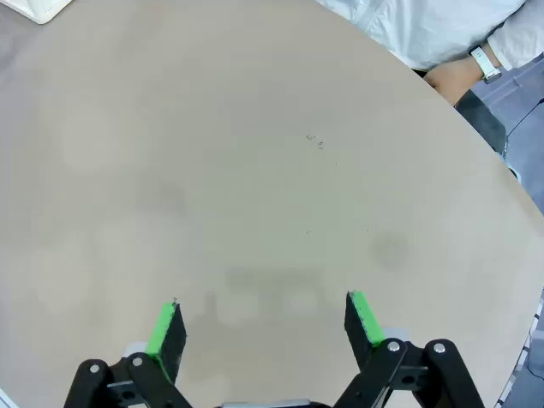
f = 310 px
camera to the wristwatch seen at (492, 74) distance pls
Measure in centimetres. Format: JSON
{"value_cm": 37.7}
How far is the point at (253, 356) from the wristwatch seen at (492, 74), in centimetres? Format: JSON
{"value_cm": 52.5}
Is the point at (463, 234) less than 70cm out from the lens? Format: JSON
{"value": true}
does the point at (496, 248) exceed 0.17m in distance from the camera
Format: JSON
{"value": true}
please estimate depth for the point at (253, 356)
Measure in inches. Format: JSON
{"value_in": 9.7}
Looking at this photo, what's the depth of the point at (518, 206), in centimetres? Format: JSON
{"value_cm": 34.3}
